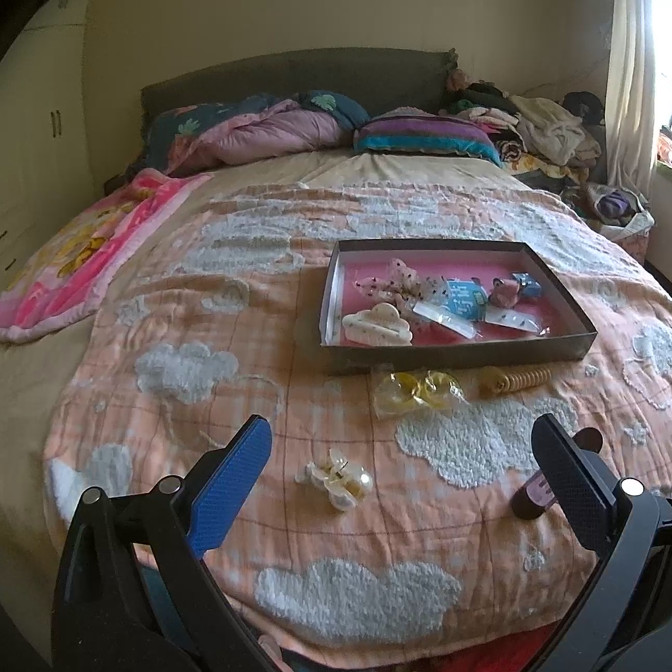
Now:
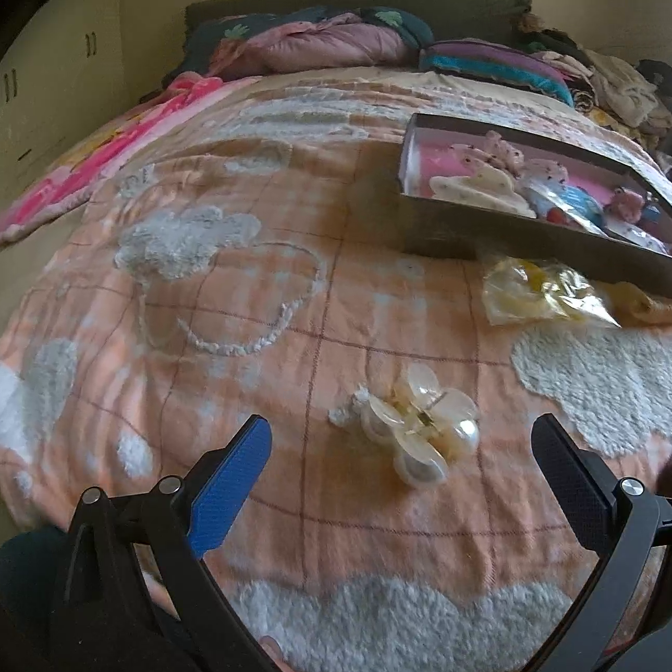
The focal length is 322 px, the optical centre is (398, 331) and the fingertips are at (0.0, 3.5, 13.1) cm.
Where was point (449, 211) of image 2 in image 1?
[350, 352]
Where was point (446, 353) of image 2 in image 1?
[355, 438]
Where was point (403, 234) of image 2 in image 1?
[327, 365]
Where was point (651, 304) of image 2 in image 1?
[508, 380]
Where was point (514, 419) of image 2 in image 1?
[396, 471]
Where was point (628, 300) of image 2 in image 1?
[489, 380]
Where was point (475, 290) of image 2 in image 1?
[371, 397]
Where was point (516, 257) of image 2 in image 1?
[396, 372]
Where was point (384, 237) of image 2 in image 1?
[317, 366]
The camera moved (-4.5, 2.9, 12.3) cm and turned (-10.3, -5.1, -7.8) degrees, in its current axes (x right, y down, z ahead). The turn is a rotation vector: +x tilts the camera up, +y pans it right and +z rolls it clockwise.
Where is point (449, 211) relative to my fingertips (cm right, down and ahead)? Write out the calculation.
Match in image 1: (350, 352)
Lens distortion: too large to triangulate
Estimated depth ≈ 16.8 cm
Right of the camera ≈ 2.8 cm
Down from the camera ≈ -6.6 cm
Offset = (right, down, depth) - fingertips = (2.8, -6.6, 16.8) - (0.0, 3.5, 13.1) = (2.8, -10.1, 3.7) cm
Between the fingers? no
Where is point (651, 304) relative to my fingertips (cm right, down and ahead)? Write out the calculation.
Match in image 1: (508, 380)
Lens distortion: too large to triangulate
Estimated depth ≈ 16.9 cm
Right of the camera ≈ 17.3 cm
Down from the camera ≈ -1.8 cm
Offset = (right, down, depth) - fingertips = (17.3, -1.8, 16.9) - (0.0, 3.5, 13.1) = (17.3, -5.3, 3.8) cm
Between the fingers? no
